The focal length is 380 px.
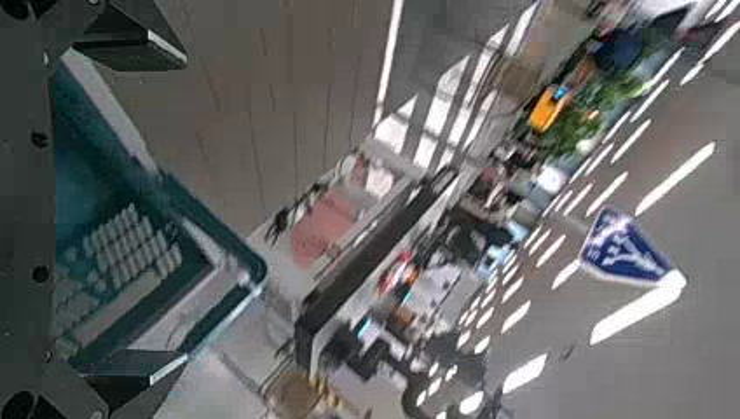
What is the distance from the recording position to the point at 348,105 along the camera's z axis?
0.744 m

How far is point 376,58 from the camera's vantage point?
0.723m

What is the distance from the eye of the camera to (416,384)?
177.0 centimetres

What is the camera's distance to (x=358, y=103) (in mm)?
772

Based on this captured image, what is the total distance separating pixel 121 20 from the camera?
24.6cm

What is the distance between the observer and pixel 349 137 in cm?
82.6

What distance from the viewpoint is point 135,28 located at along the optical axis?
25.0 cm

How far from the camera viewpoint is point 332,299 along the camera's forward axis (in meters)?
1.516

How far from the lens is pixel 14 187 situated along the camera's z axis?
0.473ft
